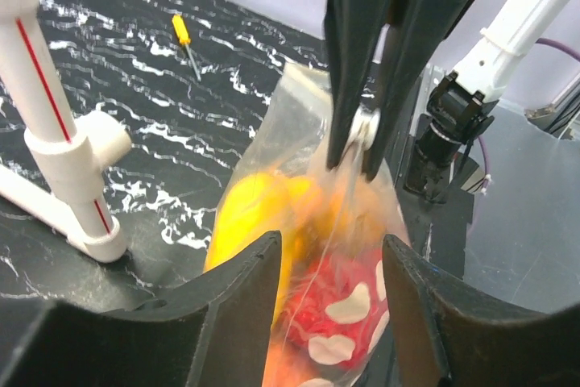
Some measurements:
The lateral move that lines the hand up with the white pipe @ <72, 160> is 17.7 centimeters to the left.
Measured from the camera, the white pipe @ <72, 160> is 23.4 centimeters away.
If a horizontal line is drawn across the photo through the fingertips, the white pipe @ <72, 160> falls above it.
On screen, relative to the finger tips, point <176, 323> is lower.
